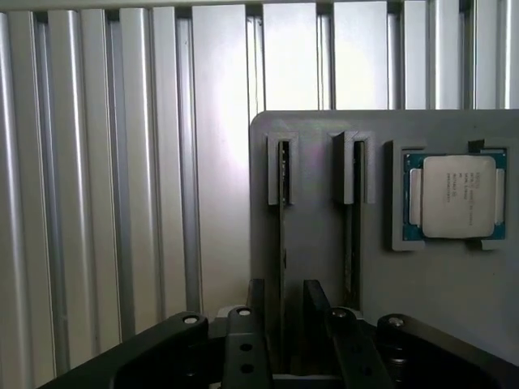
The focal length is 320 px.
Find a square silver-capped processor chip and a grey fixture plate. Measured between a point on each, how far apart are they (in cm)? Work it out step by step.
Square silver-capped processor chip: at (458, 200), depth ≈ 16.1 cm
Grey fixture plate: at (458, 287), depth ≈ 17.7 cm
Difference across the image ≈ 5.0 cm
Depth difference = 17.7 - 16.1 = 1.6 cm
Distance = √(difference across the image² + depth difference²) = √(5.0² + 1.6²) = 5.2 cm
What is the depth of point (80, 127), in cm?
18.0
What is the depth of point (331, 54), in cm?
18.1
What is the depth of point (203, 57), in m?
0.179
